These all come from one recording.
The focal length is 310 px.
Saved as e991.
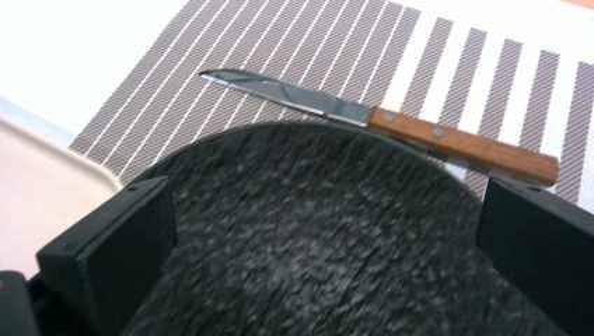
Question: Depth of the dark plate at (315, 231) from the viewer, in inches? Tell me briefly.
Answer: Depth: 6 inches.

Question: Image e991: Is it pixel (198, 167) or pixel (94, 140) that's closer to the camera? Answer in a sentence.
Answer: Pixel (198, 167) is the nearer one.

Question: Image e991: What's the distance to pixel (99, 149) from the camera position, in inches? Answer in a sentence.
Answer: It's about 7 inches away.

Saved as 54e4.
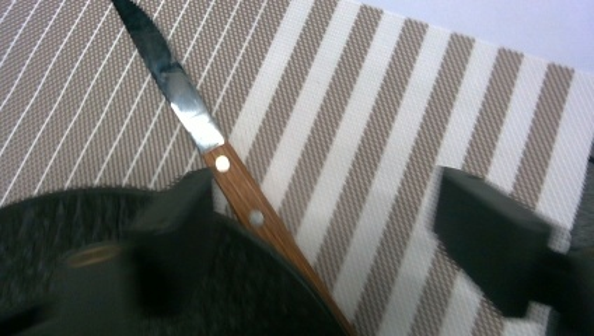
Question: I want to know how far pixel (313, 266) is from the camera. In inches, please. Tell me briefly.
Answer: Somewhere near 5 inches.

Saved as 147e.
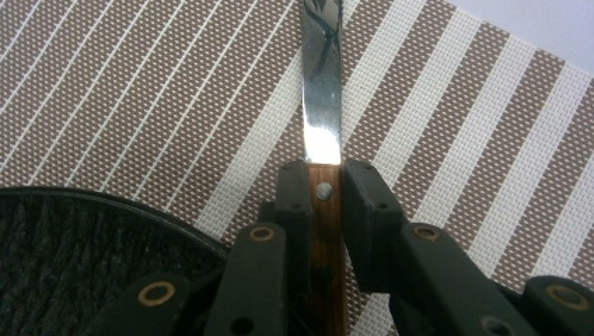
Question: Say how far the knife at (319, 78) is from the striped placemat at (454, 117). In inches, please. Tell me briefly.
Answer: roughly 2 inches

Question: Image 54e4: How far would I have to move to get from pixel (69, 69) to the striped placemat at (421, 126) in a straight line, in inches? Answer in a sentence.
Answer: That's roughly 7 inches.

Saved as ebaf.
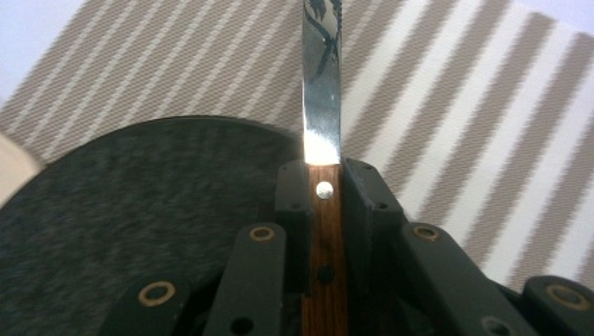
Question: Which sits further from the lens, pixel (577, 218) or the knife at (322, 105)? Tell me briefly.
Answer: Pixel (577, 218), I'd say.

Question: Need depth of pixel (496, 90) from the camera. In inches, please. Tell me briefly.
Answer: Estimated at 6 inches.

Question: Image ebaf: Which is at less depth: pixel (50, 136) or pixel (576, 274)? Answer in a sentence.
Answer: Pixel (576, 274) is closer.

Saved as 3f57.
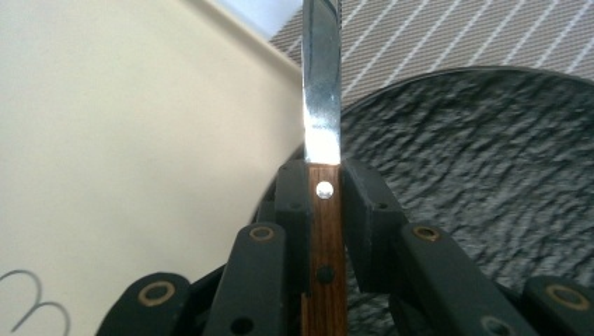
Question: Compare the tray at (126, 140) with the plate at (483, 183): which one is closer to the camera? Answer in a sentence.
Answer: That would be the plate.

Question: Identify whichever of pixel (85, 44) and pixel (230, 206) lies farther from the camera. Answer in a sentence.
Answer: Pixel (85, 44) is further.

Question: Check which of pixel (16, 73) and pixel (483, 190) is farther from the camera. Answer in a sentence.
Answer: It would be pixel (16, 73).

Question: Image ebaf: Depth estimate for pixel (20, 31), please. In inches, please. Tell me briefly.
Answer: Around 7 inches.

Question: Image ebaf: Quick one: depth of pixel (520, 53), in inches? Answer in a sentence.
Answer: It's about 6 inches away.

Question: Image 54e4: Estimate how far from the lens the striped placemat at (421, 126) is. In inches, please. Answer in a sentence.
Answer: The camera is 5 inches from the striped placemat at (421, 126).

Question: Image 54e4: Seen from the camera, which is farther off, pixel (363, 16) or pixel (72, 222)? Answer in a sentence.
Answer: Pixel (363, 16) is the more distant one.

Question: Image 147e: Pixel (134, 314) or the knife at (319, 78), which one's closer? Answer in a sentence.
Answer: Pixel (134, 314) is the nearer one.

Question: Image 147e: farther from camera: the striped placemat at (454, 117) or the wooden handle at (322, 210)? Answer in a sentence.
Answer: The striped placemat is farther.

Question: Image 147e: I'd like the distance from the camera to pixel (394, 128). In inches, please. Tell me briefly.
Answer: 4 inches or so.

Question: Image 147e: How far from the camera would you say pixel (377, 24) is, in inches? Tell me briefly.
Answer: Looks like 5 inches.

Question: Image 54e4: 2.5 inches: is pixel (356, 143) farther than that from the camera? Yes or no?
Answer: yes

